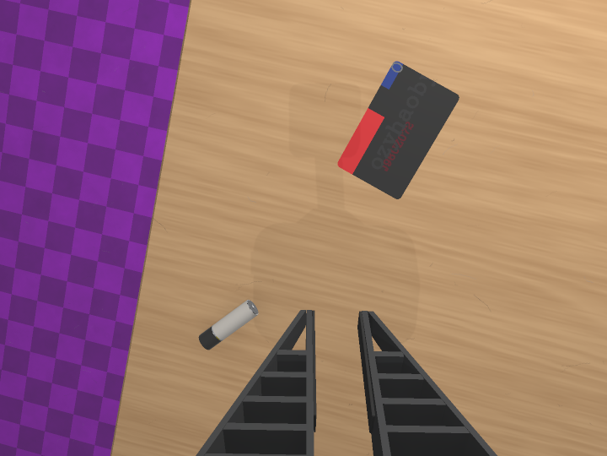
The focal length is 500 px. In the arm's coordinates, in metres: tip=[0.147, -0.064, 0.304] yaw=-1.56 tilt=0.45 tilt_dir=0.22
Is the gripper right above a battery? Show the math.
Battery: pixel (228, 324)
Going straight down, the gripper lands at: (347, 212)
Error right in the picture ≈ -0.088 m
Error up in the picture ≈ -0.088 m
Picture right, in the arm's axes = (cos(yaw), sin(yaw)) = (cos(-1.56), sin(-1.56)) = (0.011, -1.000)
Picture up, in the arm's axes = (-sin(yaw), cos(yaw)) = (1.000, 0.011)
Move = error right × picture right + error up × picture up = -0.088 × (0.011, -1.000) + (-0.088) × (1.000, 0.011) = (-0.089, 0.087) m
Goal = tip + move = (0.147, -0.064) + (-0.089, 0.087) = (0.058, 0.023) m
Length of the move = √((-0.089)² + 0.087²) = 0.124 m
Lined up (within 0.02 m)? 0.124 ≥ 0.02, so no
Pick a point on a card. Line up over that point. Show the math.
Card: pixel (398, 130)
Going straight down, the gripper lands at: (347, 212)
Error right in the picture ≈ 0.035 m
Error up in the picture ≈ 0.062 m
Picture right, in the arm's axes = (cos(yaw), sin(yaw)) = (cos(-1.56), sin(-1.56)) = (0.011, -1.000)
Picture up, in the arm's axes = (-sin(yaw), cos(yaw)) = (1.000, 0.011)
Move = error right × picture right + error up × picture up = 0.035 × (0.011, -1.000) + 0.062 × (1.000, 0.011) = (0.062, -0.034) m
Goal = tip + move = (0.147, -0.064) + (0.062, -0.034) = (0.209, -0.098) m
Length of the move = √(0.062² + (-0.034)²) = 0.071 m
Lined up already (within 0.02 m)? 0.071 ≥ 0.02, so no
